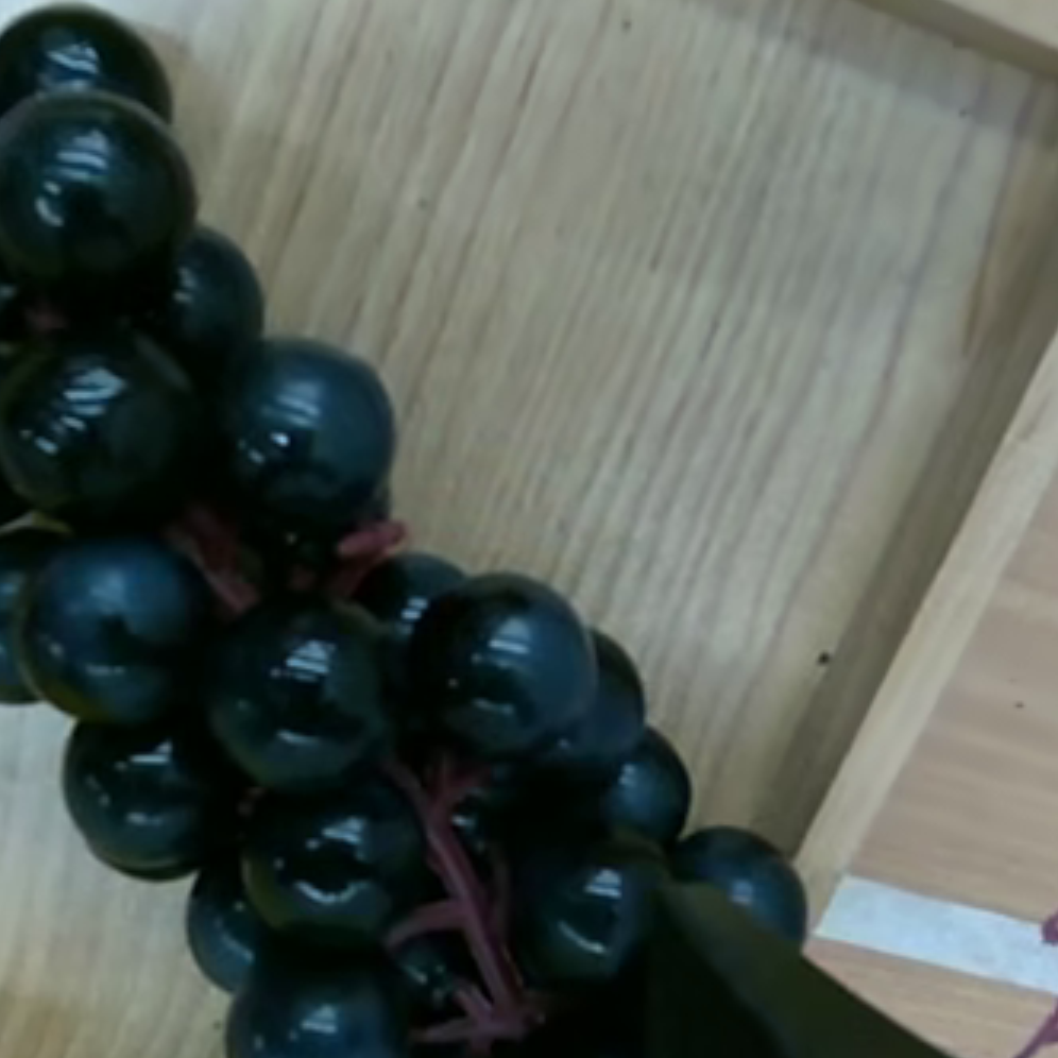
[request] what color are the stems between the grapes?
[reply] reddish purple
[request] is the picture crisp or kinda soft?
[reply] kinda soft and a bit blurry
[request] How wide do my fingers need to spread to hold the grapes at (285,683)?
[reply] 1.9cm
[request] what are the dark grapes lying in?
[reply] a light wooden tray
